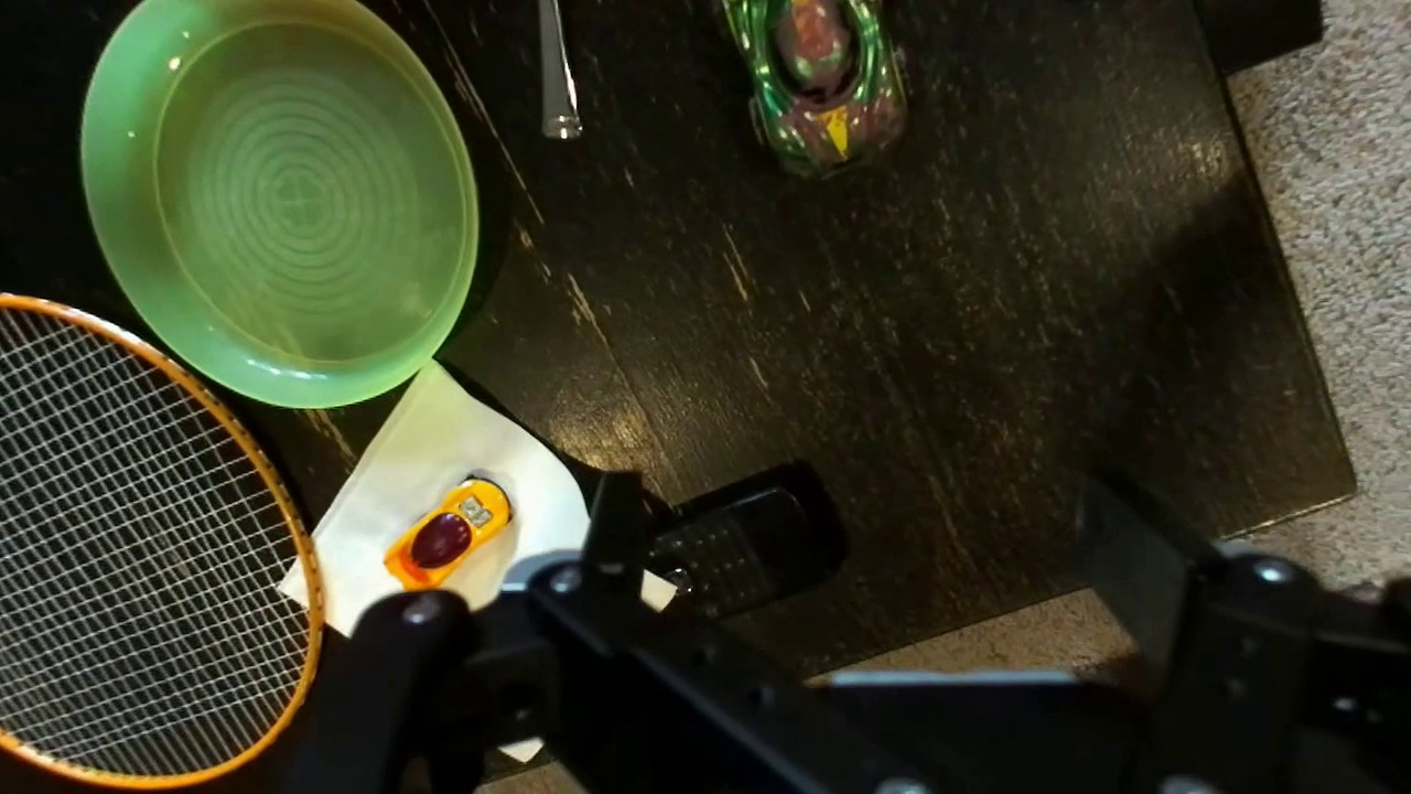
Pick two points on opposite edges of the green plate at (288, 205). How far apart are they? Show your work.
Real span ≈ 18.3 cm
Opposite edges: (86, 204), (477, 204)
Span in pixels = 477 − 86 = 391 px
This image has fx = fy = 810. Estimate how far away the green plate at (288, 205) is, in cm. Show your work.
Distance = focal length × real span ÷ span in pixels = 810 × 18.3 ÷ 391 = 37.9 cm
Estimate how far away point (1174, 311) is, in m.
0.33
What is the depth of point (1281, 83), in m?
0.64
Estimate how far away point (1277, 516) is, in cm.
34.4
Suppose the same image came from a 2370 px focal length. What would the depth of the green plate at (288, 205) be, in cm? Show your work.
Distance = focal length × real span ÷ span in pixels = 2370 × 18.3 ÷ 391 = 110.9 cm
